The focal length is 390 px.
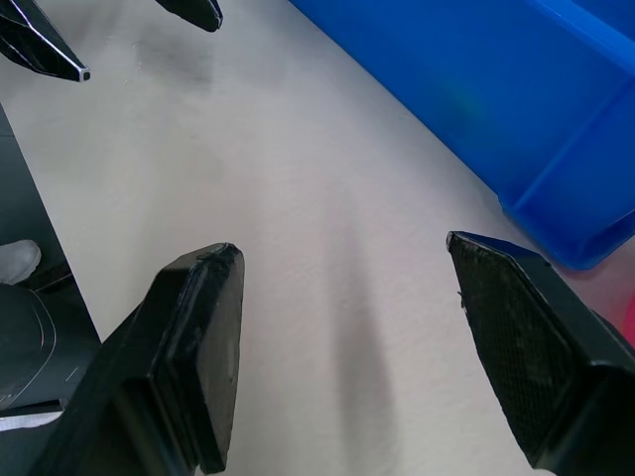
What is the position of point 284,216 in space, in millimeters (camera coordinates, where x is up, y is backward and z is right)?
(11, -213, -18)

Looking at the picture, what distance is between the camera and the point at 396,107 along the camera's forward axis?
0.863ft

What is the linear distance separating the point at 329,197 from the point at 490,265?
0.150 m

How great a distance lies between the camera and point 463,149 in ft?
0.733

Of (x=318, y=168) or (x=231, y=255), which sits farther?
(x=318, y=168)

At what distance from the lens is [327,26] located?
0.275m

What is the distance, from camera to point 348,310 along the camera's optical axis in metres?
0.189

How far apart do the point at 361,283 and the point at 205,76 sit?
0.181 metres

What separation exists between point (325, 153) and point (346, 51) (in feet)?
0.297

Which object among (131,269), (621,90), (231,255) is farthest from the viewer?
(131,269)

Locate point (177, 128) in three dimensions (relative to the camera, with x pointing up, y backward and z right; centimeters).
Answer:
(6.7, -24.0, -8.7)

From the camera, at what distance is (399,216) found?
0.218 metres

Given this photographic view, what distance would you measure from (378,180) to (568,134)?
98 millimetres

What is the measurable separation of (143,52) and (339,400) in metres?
0.266

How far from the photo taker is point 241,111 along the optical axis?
0.824 ft

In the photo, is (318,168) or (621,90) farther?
(318,168)

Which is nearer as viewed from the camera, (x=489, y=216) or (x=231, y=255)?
(x=231, y=255)

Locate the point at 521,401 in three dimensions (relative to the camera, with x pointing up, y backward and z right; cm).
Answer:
(-2.9, -6.7, 3.6)

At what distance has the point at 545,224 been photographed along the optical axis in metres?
0.200

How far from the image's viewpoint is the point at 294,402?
6.53 inches

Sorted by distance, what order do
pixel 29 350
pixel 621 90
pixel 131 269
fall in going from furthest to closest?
pixel 29 350
pixel 131 269
pixel 621 90

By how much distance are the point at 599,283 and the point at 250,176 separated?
0.644 ft

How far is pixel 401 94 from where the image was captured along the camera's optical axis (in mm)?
247
